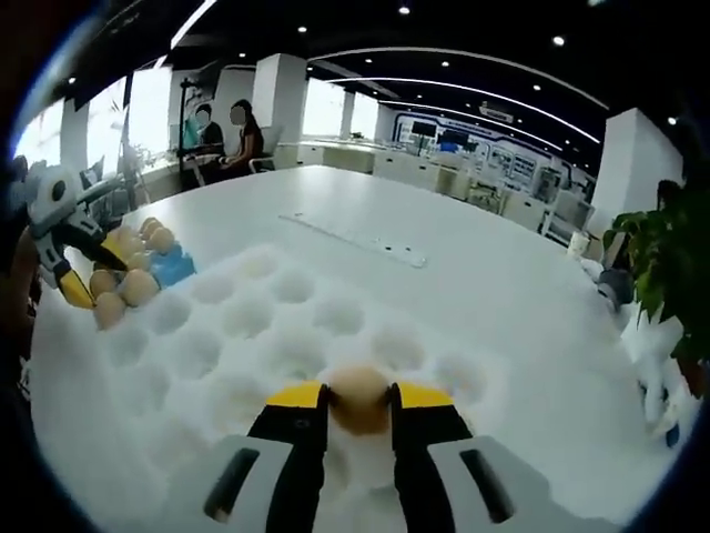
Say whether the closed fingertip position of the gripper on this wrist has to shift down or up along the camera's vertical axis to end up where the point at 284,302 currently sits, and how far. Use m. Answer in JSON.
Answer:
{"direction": "up", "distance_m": 0.032}

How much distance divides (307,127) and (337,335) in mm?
5729

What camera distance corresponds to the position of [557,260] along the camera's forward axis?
0.458 m

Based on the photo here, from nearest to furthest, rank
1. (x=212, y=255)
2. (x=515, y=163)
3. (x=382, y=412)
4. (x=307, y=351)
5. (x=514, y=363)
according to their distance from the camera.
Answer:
(x=382, y=412), (x=307, y=351), (x=514, y=363), (x=212, y=255), (x=515, y=163)

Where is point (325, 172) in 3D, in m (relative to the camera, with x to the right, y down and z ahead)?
(-0.133, -0.416, 0.887)

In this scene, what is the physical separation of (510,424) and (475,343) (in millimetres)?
93

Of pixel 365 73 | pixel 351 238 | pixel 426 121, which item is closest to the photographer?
pixel 351 238

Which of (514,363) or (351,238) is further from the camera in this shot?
(351,238)

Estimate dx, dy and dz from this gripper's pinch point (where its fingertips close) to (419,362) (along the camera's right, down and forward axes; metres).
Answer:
(0.031, 0.005, 0.022)

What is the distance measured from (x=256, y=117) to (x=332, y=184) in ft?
13.016

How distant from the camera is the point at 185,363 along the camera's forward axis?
118 millimetres

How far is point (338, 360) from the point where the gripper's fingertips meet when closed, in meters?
0.030

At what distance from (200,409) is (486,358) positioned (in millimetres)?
200

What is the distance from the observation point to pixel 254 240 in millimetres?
334

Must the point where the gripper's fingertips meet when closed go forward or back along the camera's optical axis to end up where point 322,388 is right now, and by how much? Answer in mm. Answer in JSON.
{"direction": "back", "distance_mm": 28}

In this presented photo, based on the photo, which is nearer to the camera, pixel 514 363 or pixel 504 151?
pixel 514 363

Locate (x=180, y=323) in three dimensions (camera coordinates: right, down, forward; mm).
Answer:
(-140, 39, 143)

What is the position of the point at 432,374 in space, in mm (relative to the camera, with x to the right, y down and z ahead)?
(49, 67, 141)

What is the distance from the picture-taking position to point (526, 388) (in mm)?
159

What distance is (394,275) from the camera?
29.5cm

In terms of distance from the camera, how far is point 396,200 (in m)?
0.616

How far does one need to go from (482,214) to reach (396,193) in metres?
0.288

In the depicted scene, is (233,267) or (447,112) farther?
(447,112)

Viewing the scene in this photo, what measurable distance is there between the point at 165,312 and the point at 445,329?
0.862 feet

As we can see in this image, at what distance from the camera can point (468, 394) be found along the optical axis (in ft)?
0.418

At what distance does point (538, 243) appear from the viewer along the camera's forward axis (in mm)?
537

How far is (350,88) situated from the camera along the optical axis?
4844mm
